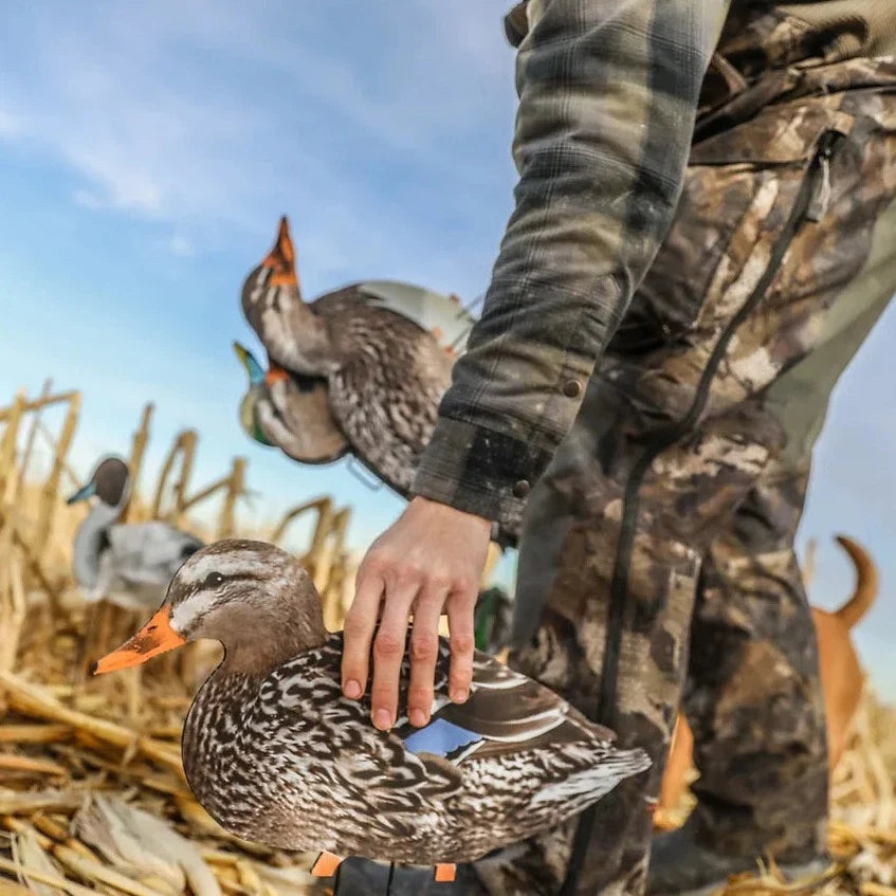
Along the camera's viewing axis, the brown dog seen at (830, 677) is 90.3 in out.
